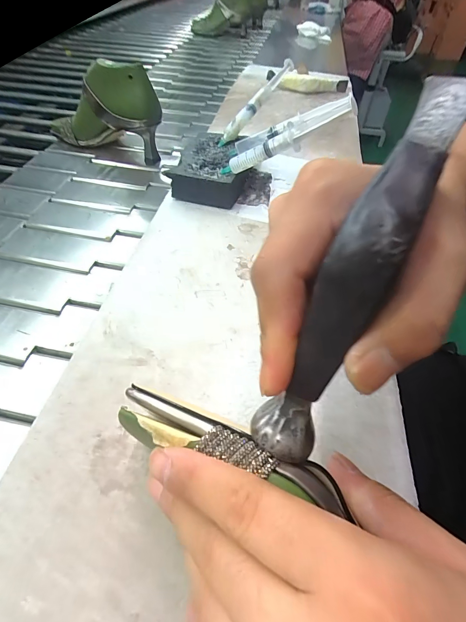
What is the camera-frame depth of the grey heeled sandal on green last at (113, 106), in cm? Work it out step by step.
Opposite edges: (52, 122), (161, 122)
Actual size across the view ≈ 18.3 cm
Size in pixels = 161 − 52 = 109 px
Focal length ≈ 320 px
Depth = focal length × actual size ÷ size in pixels = 320 × 18.3 ÷ 109 = 53.7 cm
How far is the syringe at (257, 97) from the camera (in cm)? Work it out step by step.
Opposite edges: (291, 60), (220, 145)
Actual size across the view ≈ 14.9 cm
Size in pixels = √((291 − 220)² + (145 − 60)²) = 111 px
Depth = focal length × actual size ÷ size in pixels = 320 × 14.9 ÷ 111 = 43.0 cm
